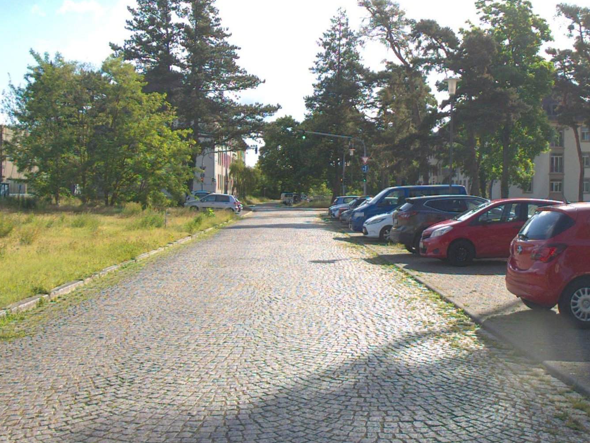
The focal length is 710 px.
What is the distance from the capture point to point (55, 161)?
50410 millimetres

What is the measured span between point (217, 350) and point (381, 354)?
5.21ft

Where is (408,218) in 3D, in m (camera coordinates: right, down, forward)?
(3.02, -0.09, 18.85)

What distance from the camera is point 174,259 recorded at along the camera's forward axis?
1687 cm

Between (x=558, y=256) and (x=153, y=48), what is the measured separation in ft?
216

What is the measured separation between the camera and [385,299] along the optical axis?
10448 millimetres

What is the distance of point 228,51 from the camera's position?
236 ft

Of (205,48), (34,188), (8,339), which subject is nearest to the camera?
(8,339)

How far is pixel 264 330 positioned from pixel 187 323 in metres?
1.09

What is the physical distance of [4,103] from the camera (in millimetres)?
48162

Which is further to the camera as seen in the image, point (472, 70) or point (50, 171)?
point (472, 70)

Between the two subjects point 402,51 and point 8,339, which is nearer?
point 8,339

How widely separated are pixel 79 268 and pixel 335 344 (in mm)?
8029

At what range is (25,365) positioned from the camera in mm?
6763

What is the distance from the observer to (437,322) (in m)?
8.85

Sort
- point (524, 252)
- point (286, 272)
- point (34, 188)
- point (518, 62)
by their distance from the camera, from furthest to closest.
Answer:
point (518, 62)
point (34, 188)
point (286, 272)
point (524, 252)

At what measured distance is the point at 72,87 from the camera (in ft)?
154

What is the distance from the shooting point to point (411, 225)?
18.8 m

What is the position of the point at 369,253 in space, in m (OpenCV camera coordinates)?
(2.09, 0.86, 19.77)

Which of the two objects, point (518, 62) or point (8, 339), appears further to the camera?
point (518, 62)

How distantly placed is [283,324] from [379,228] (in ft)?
56.7

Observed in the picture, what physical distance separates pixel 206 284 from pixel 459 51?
43.9 metres

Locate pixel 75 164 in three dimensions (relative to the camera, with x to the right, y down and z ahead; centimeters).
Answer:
(-1385, -344, 4588)
